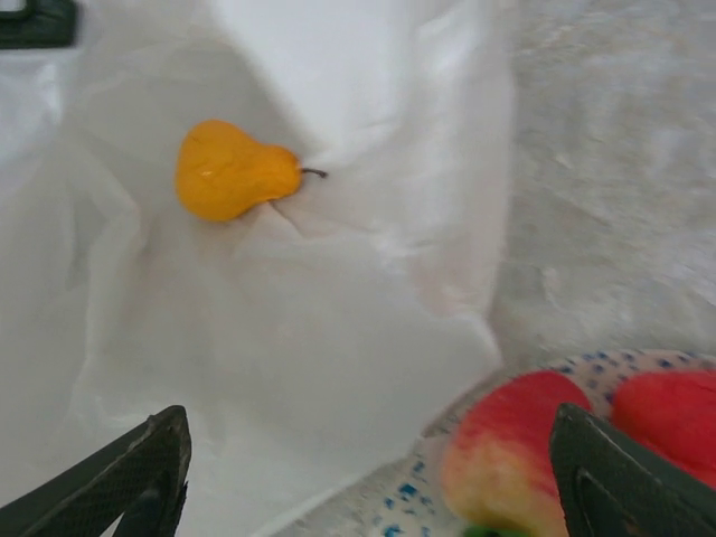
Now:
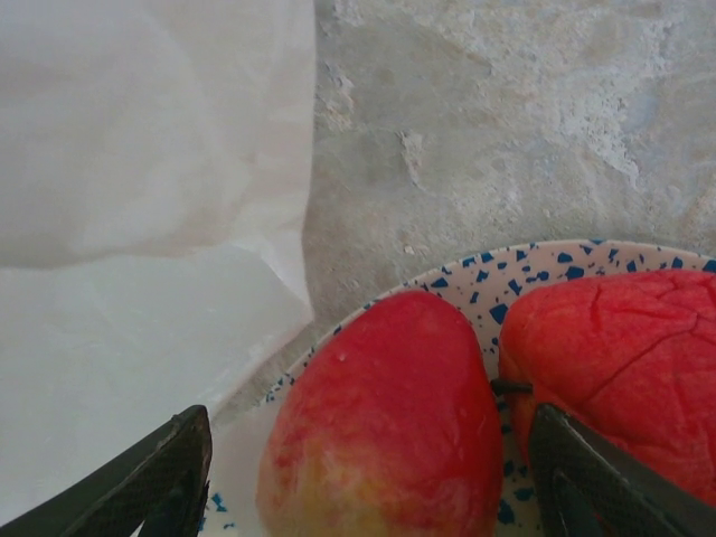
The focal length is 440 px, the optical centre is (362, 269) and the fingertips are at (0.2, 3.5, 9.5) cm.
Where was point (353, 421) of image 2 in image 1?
[509, 429]
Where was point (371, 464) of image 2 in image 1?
[520, 452]
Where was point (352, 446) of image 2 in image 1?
[509, 441]
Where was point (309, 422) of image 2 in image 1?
[481, 427]
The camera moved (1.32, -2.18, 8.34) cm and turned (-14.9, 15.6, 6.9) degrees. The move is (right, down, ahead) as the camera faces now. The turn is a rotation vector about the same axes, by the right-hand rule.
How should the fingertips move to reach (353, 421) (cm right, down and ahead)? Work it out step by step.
Same point in image 1: (509, 429)
Lens distortion: small
Without the rotation = (509, 429) rotated by (14.9, -15.6, -6.9) degrees = (389, 293)
Parallax in y = 293 - 421 = -128 px
Pixels from centre = 293 - 269 = 24 px
Depth = (focal length * move down - pixels from centre * move ahead) / parallax = (440 * (-2.18) - 24 * 8.34) / (-128) = (-959.2 - 200.16) / (-128) = -1159.36 / (-128) = 9.1 cm
Right of the camera = (x - centre x) * depth / focal length = (353 - 362) * 9.1 / 440 = -0.2 cm
Down from the camera = (y - centre y) * depth / focal length = (421 - 269) * 9.1 / 440 = 3.1 cm
From the fingertips = (right, down, depth) - fingertips = (-0.2, 3.1, 9.1) - (0.2, 3.5, 9.5) = (-0.4, -0.4, -0.4) cm
Between the fingers? yes
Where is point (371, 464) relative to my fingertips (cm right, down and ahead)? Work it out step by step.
Same point in image 1: (520, 452)
Lens distortion: small
Without the rotation = (520, 452) rotated by (14.9, -15.6, -6.9) degrees = (400, 311)
Parallax in y = 311 - 464 = -153 px
Pixels from centre = 311 - 269 = 42 px
Depth = (focal length * move down - pixels from centre * move ahead) / parallax = (440 * (-2.18) - 42 * 8.34) / (-153) = (-959.2 - 350.28) / (-153) = -1309.48 / (-153) = 8.6 cm
Right of the camera = (x - centre x) * depth / focal length = (371 - 362) * 8.6 / 440 = 0.2 cm
Down from the camera = (y - centre y) * depth / focal length = (464 - 269) * 8.6 / 440 = 3.8 cm
From the fingertips = (right, down, depth) - fingertips = (0.2, 3.8, 8.6) - (0.2, 3.5, 9.5) = (0.0, 0.3, -0.9) cm
Between the fingers? yes
